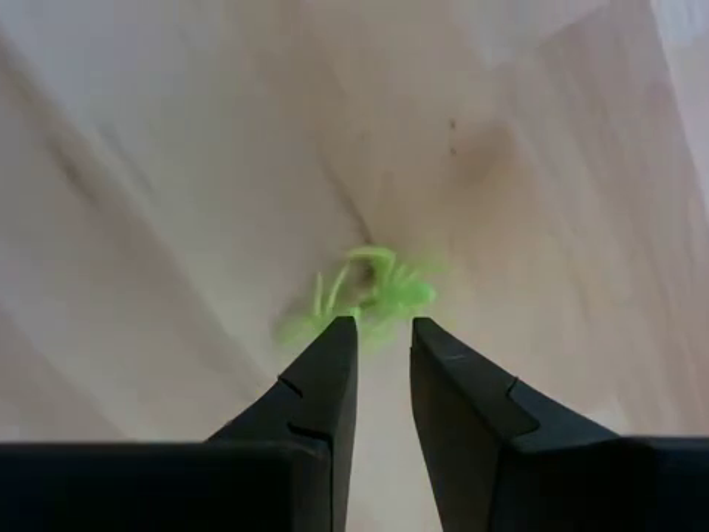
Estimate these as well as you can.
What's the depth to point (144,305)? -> 12.6 centimetres
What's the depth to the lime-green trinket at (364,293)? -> 13.3 centimetres
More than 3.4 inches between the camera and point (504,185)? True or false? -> true
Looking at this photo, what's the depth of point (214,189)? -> 11.9 centimetres
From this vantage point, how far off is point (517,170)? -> 12.7 centimetres
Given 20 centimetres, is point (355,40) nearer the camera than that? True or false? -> true
